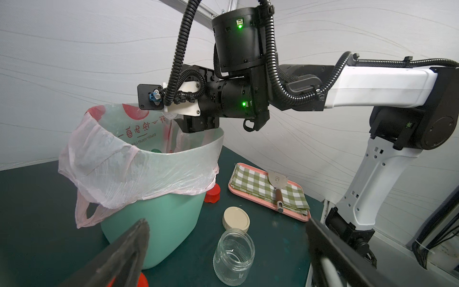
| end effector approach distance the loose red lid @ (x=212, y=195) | 31.0 cm. |
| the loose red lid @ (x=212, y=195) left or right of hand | Left. |
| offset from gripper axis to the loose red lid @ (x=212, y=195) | Left by 4.5 cm and down by 28.4 cm. |
